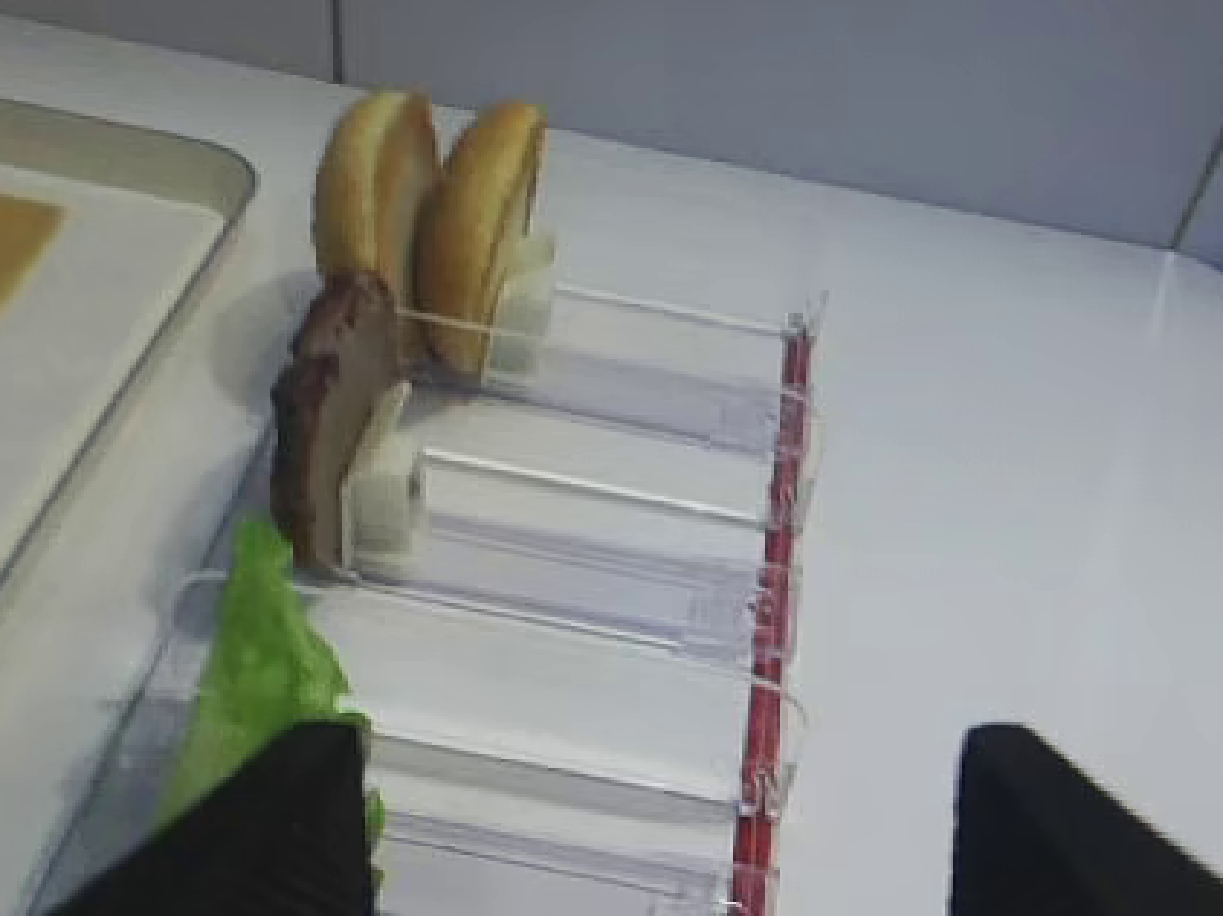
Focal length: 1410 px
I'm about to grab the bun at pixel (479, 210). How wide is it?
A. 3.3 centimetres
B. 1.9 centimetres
A. 3.3 centimetres
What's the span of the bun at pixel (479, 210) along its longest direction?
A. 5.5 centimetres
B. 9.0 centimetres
B. 9.0 centimetres
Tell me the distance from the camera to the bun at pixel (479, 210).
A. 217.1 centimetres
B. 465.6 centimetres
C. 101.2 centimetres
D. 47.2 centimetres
D. 47.2 centimetres
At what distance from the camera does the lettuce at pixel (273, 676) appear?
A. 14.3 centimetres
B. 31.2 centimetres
B. 31.2 centimetres
